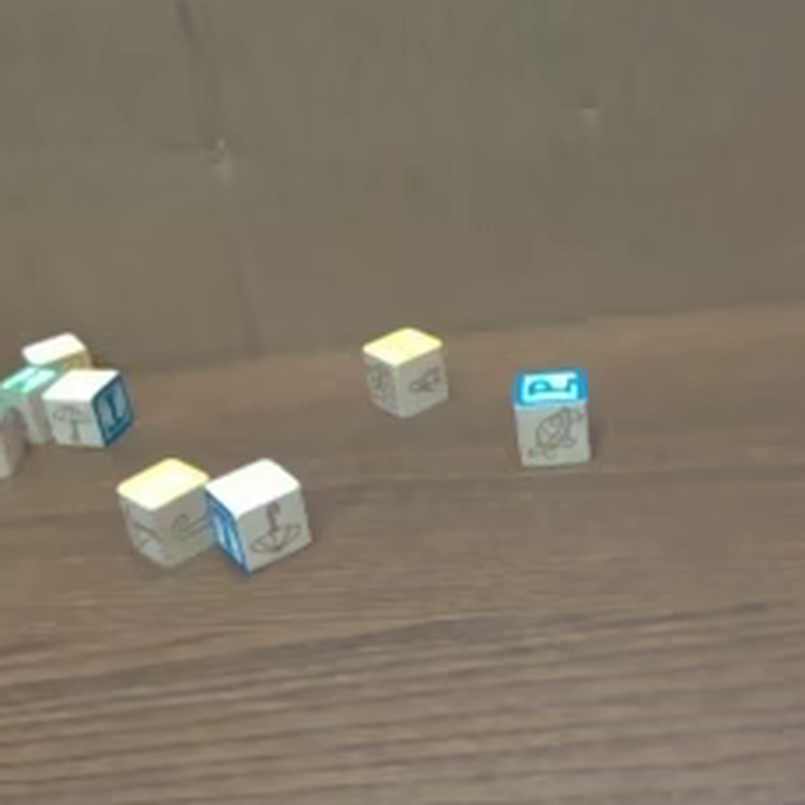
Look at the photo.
[request] Does the whitish cube @ <260, 530> measure wider than 20 millimetres across? Reply YES or NO.
[reply] YES.
[request] What distance separates the small letter cube @ <551, 390> from the camera (millimeters)? Just the number.
[reply] 482
